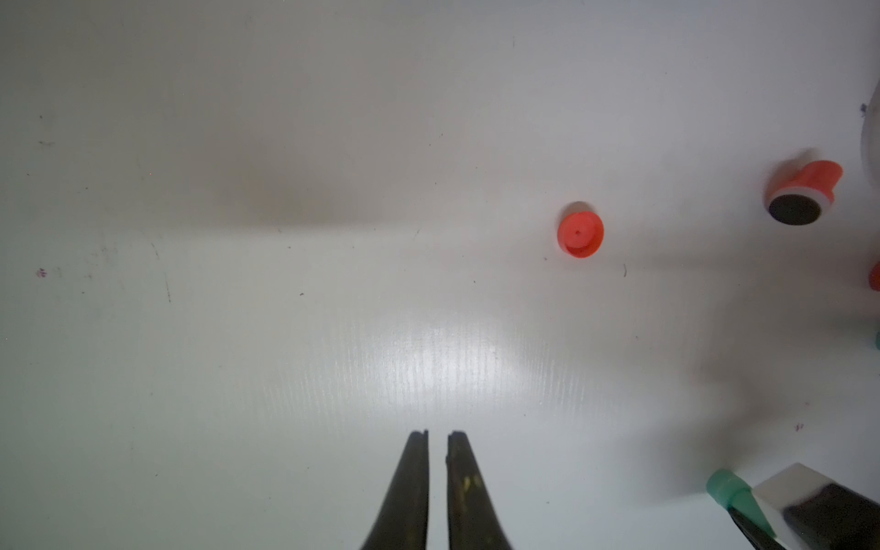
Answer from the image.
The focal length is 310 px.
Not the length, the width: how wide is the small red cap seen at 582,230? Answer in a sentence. The width across the small red cap seen at 582,230 works out to 1.1 inches.
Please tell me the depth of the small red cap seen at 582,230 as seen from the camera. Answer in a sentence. The estimated depth of the small red cap seen at 582,230 from the camera is 7.4 inches.
